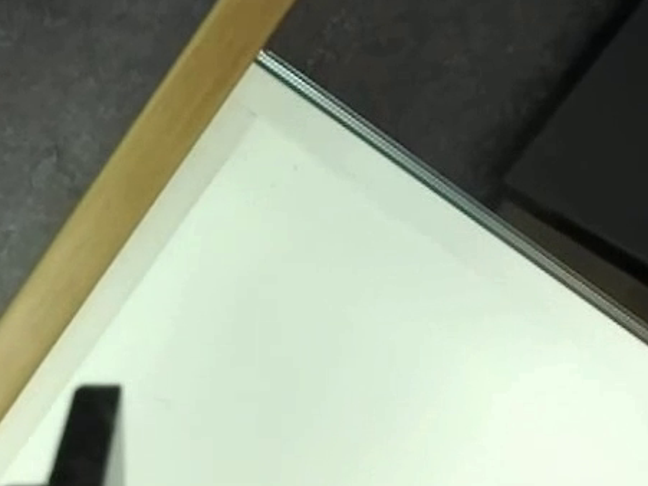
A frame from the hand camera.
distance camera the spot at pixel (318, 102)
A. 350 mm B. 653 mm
A.
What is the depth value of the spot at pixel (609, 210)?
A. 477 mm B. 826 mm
B.
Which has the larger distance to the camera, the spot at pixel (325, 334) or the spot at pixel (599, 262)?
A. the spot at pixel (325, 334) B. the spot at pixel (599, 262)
B.
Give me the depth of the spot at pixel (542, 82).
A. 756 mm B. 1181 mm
B.
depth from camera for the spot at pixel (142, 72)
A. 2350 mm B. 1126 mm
B.
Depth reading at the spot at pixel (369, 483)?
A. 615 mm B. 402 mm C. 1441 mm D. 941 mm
B.
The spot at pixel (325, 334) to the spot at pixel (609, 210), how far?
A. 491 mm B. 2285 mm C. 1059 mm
A.
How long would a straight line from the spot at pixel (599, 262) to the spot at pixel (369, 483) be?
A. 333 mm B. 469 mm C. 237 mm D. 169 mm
B.
